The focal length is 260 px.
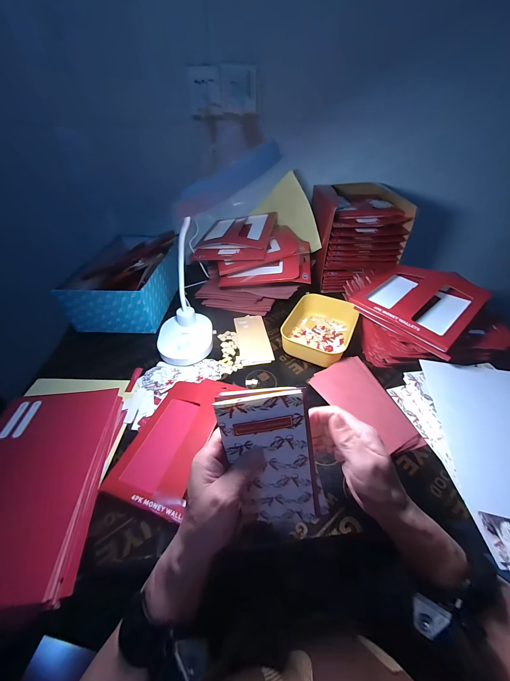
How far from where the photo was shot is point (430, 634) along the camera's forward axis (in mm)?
221

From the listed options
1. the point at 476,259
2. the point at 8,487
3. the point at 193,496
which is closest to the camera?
the point at 193,496

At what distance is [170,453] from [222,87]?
0.835m

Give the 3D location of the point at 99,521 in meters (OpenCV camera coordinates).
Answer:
(-0.209, 0.243, 0.345)

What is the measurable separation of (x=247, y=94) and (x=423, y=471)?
2.956ft

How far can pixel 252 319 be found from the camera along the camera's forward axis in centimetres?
66.1

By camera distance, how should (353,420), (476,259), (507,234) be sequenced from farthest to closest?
(476,259) > (507,234) > (353,420)

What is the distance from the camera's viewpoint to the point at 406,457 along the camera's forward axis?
1.322ft

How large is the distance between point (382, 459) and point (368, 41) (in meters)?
1.057

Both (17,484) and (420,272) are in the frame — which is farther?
(420,272)

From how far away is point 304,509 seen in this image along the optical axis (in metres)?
0.295

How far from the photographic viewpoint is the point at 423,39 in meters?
0.639

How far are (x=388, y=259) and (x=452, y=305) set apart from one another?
25.1 cm

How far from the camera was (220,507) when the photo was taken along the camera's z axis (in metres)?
0.228

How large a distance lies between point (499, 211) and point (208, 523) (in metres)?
1.037

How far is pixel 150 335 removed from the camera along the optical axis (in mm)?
638

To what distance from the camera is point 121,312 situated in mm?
592

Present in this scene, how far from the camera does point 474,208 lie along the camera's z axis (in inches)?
31.00

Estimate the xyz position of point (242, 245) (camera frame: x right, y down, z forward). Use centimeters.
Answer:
(-3.1, -24.6, 66.6)

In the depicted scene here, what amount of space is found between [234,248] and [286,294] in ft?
0.594

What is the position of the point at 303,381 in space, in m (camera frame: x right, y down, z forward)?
(0.098, 0.083, 0.524)

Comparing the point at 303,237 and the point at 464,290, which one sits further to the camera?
the point at 303,237

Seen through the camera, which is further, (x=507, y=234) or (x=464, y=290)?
(x=507, y=234)
